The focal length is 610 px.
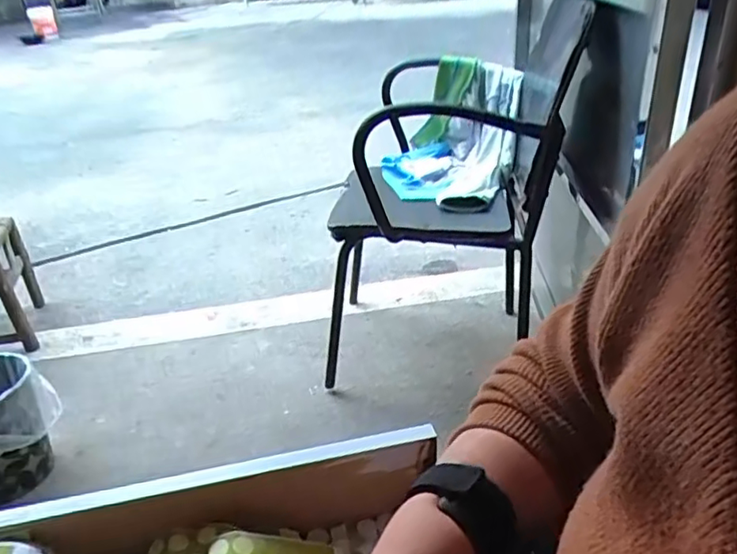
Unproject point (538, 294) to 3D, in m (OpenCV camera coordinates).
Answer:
(0.464, 0.047, 1.662)

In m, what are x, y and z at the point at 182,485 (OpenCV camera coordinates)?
(-0.128, 0.143, 0.418)

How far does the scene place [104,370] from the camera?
157.6 cm

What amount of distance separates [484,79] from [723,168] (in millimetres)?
1371

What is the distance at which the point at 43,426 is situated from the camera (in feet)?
4.089

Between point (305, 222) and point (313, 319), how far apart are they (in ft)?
2.366

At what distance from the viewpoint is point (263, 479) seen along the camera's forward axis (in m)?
0.429

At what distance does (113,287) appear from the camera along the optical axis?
194.7 cm

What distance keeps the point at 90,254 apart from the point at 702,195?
7.302ft

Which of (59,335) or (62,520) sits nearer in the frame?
(62,520)

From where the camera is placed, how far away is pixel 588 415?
0.361 m

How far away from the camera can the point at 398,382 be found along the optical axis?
59.89 inches

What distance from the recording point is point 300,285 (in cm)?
197.5

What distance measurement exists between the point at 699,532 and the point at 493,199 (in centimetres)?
121.9

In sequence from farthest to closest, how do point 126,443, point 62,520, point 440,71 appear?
1. point 440,71
2. point 126,443
3. point 62,520

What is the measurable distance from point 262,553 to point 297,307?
1439mm

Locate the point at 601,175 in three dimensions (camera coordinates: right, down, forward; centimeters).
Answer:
(59.0, -25.7, 153.9)

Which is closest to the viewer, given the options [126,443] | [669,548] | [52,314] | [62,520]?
[669,548]

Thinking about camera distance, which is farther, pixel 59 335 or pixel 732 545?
pixel 59 335

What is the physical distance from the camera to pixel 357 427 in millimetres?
1383

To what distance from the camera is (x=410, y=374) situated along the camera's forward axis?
5.066 ft

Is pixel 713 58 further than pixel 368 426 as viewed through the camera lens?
No

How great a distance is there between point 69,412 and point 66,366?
24.2 cm
